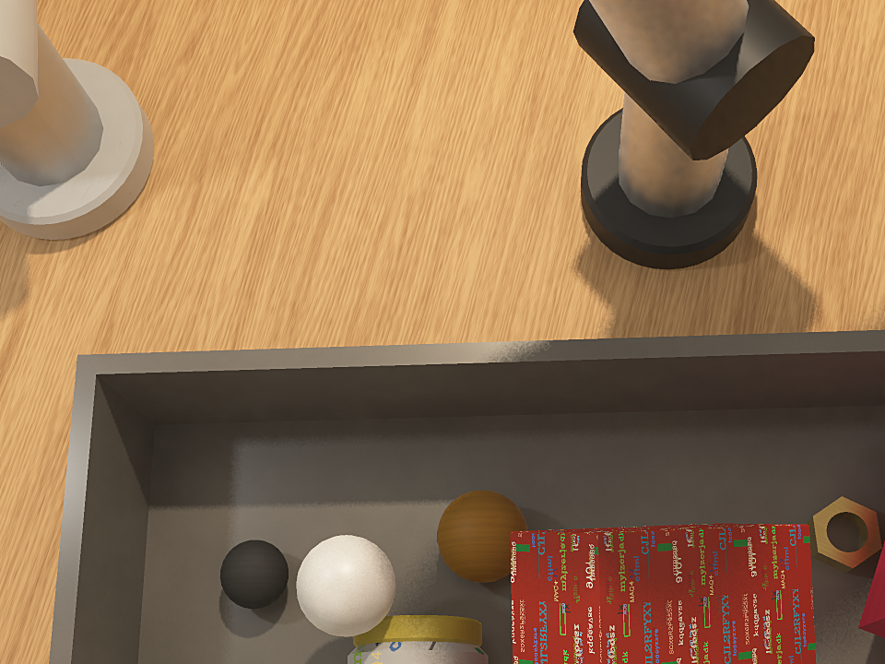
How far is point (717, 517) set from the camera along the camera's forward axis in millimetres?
822

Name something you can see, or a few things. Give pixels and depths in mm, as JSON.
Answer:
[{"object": "ball", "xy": [253, 574], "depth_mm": 794}, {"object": "jar", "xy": [420, 641], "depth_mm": 737}]

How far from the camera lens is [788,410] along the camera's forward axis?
84.1cm

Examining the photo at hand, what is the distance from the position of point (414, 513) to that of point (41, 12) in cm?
49.1

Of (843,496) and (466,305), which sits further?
(466,305)

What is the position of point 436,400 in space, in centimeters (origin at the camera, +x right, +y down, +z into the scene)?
(-0.4, 4.4, 82.2)

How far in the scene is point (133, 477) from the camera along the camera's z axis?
32.56 inches

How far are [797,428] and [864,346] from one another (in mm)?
120

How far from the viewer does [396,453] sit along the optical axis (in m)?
0.85

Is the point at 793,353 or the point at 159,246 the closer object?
the point at 793,353

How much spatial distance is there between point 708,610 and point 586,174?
34.9 centimetres

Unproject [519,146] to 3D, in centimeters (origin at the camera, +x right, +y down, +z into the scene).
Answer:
(5.5, -13.3, 92.2)

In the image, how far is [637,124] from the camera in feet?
2.50

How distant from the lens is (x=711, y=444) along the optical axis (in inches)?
32.98

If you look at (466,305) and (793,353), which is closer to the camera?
(793,353)

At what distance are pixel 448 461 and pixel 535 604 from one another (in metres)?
0.24

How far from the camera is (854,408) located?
83.7 centimetres

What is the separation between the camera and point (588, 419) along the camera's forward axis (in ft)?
2.79
